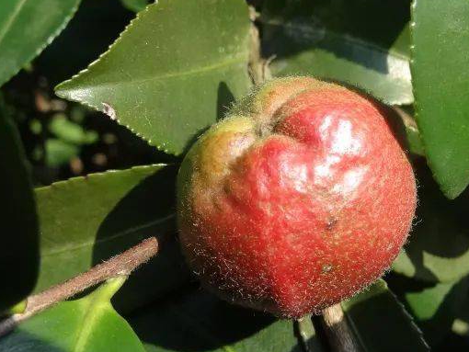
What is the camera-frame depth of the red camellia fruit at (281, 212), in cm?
9.6
